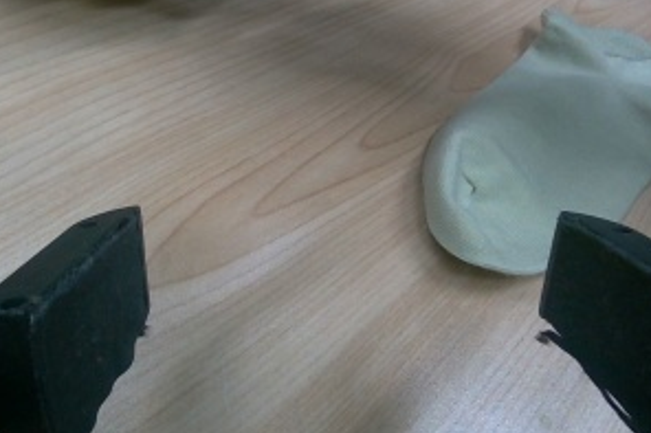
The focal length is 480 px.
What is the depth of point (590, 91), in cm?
20.7
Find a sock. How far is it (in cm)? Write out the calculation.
Location: (564, 135)
Endpoints: (484, 88), (621, 215)
Size in pixels = √((621 - 484)² + (215 - 88)²) = 187 px
Physical size ≈ 7.3 cm
Depth = focal length · physical size / size in pixels = 480 · 7.3 / 187 = 18.7 cm
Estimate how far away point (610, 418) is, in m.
0.127
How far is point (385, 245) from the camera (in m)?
0.147
